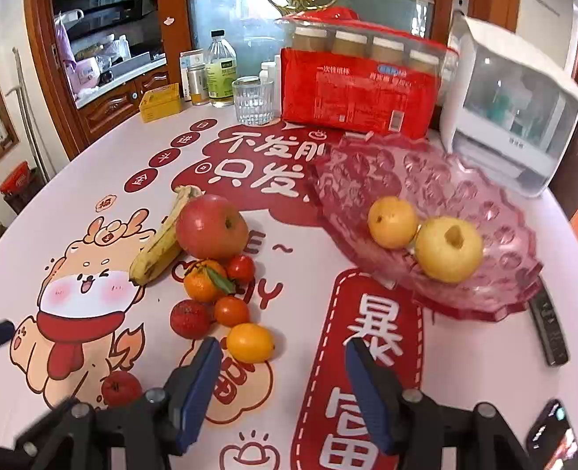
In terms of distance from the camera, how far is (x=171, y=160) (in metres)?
0.422

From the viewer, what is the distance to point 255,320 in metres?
0.229

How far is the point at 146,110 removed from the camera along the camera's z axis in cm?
55.2

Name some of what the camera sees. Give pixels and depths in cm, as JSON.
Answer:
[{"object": "small orange fruit", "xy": [250, 343], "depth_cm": 18.8}]

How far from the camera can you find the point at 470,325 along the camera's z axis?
0.222 m

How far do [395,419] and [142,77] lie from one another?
74.77 inches

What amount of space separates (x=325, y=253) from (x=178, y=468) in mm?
248

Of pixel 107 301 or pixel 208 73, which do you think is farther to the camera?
pixel 208 73

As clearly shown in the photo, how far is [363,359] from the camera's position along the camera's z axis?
9.3 cm

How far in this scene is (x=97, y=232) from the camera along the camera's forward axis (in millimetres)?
307

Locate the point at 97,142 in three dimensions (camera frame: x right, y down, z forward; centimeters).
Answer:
(-47.2, -25.1, 52.7)

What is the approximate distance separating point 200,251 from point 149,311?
3.19 inches

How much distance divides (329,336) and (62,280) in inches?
12.98

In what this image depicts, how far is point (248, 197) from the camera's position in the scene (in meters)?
0.345

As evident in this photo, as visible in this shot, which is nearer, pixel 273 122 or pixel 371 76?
pixel 371 76

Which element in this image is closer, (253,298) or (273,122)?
(253,298)

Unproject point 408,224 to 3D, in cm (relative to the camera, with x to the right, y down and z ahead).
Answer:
(11.8, -1.3, 24.9)

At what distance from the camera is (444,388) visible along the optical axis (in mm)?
180
